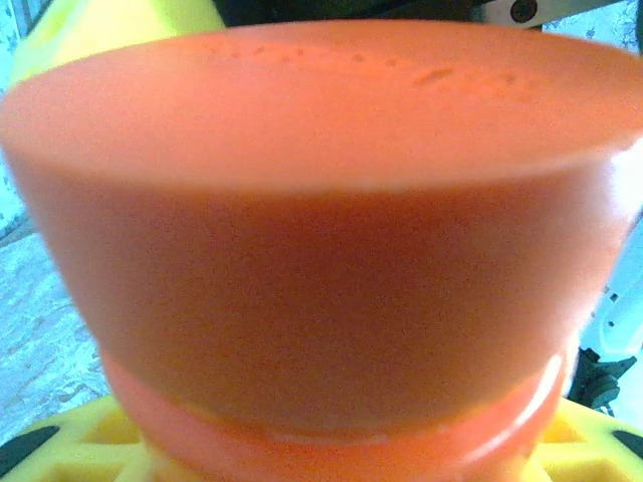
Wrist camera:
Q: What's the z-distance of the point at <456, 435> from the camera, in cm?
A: Maybe 5.2 cm.
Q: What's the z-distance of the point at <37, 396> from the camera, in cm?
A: Maybe 40.1 cm.
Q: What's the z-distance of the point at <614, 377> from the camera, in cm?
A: Maybe 41.5 cm.
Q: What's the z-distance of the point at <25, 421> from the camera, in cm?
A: Maybe 37.9 cm.
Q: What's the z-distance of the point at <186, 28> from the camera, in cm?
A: Maybe 8.4 cm.
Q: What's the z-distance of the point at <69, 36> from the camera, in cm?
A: Maybe 6.5 cm.
